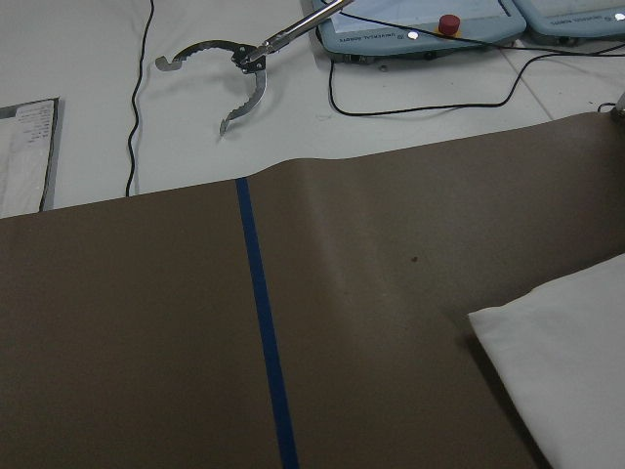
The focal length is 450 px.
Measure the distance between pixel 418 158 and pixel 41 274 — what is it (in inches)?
12.96

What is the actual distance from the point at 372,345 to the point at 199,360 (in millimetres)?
120

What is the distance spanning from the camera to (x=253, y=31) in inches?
28.02

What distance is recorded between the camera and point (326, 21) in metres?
0.664

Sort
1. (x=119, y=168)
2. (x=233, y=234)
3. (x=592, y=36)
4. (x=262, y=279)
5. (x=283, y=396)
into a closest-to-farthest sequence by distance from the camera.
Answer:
(x=283, y=396), (x=262, y=279), (x=233, y=234), (x=119, y=168), (x=592, y=36)

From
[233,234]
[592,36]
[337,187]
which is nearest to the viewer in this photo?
[233,234]

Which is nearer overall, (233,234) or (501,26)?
(233,234)

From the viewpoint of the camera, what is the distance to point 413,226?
14.66 inches

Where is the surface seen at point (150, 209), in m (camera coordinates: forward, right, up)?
(0.386, -0.138, 0.023)

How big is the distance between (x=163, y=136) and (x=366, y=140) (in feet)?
0.858

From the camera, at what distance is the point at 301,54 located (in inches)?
26.66

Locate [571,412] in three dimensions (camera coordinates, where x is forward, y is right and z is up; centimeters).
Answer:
(28.8, 16.4, -11.2)

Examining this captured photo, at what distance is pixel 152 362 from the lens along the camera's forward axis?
1.026 ft

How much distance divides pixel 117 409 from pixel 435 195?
0.953 ft

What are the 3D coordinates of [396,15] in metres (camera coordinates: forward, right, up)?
(0.666, 0.123, 0.326)

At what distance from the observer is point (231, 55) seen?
0.679 metres

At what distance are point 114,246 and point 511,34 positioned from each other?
0.607 m

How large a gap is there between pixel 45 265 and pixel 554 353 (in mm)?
382

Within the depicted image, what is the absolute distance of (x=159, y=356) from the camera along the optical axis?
0.315 m

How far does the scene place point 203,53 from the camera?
683 millimetres

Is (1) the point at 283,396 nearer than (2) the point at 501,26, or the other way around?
(1) the point at 283,396

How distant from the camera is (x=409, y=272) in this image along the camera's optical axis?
0.348 m

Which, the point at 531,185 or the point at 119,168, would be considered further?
the point at 119,168
